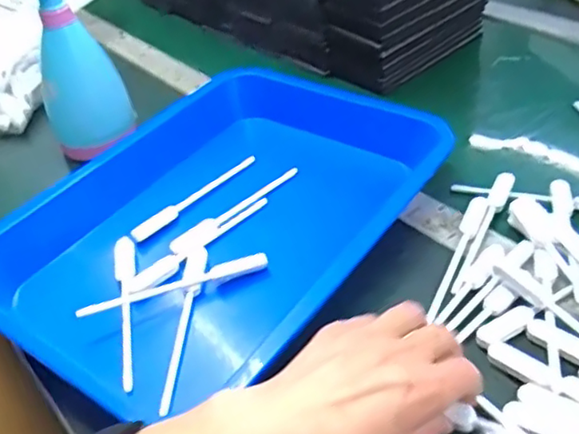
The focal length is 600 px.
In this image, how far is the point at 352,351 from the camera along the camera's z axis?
0.305m

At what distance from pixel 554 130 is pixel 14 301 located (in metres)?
0.527

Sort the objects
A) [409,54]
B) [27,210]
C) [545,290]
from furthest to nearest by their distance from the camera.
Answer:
[409,54], [27,210], [545,290]

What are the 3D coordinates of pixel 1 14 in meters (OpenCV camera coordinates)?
(-0.369, -0.259, 0.769)

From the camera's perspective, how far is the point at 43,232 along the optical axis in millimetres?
505

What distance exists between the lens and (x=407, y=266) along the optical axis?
1.543 ft

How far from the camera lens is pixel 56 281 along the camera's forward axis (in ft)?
1.653

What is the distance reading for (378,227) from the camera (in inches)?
17.51

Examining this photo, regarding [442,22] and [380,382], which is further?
[442,22]

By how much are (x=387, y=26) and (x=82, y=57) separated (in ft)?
1.025

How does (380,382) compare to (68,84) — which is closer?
(380,382)

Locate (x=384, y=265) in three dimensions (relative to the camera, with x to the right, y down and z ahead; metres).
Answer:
(0.074, 0.038, 0.470)

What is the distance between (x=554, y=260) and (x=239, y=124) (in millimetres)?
333

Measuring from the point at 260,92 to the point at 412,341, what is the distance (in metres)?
0.366

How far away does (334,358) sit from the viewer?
30.3 centimetres

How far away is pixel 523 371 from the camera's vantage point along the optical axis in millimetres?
380

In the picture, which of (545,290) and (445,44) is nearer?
(545,290)

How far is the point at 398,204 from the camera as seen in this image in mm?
466

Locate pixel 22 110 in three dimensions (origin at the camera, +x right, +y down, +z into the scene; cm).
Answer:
(-29.6, -11.8, 66.7)

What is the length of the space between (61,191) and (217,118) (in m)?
0.180

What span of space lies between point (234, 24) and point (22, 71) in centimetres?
27.5

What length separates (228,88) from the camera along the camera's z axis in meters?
0.614

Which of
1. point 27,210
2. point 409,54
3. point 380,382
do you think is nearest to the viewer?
point 380,382
